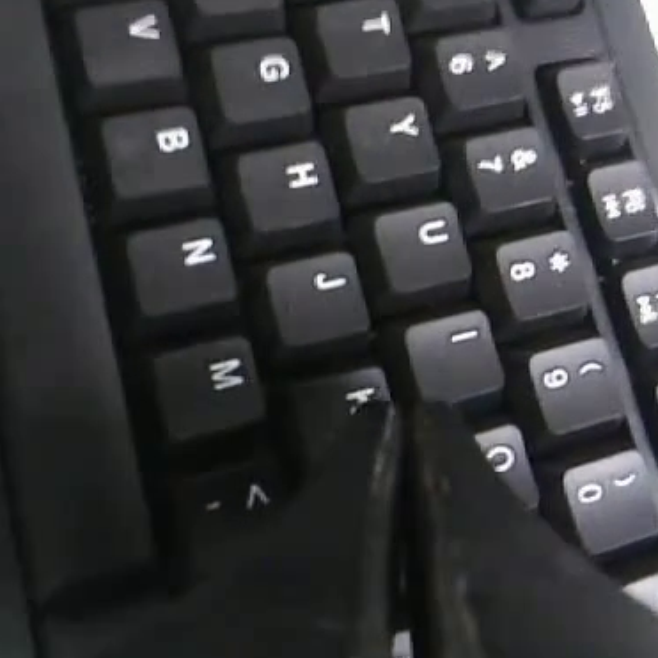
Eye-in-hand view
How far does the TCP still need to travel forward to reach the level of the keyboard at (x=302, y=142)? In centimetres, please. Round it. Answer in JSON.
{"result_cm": 4}

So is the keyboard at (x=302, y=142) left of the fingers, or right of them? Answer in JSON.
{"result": "left"}

